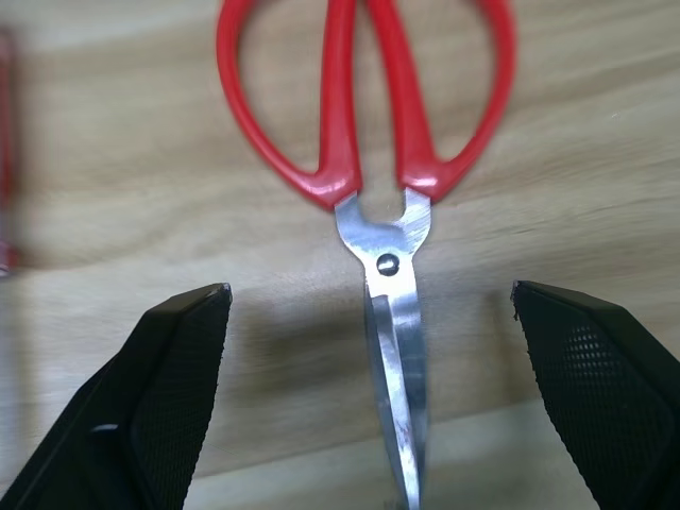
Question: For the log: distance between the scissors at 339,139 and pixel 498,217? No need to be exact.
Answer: It comes to 5 centimeters.

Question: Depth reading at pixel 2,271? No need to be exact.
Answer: 12 centimeters.

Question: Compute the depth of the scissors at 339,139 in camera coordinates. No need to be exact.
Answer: Close to 12 centimeters.

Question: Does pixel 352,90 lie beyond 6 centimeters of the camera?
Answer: Yes

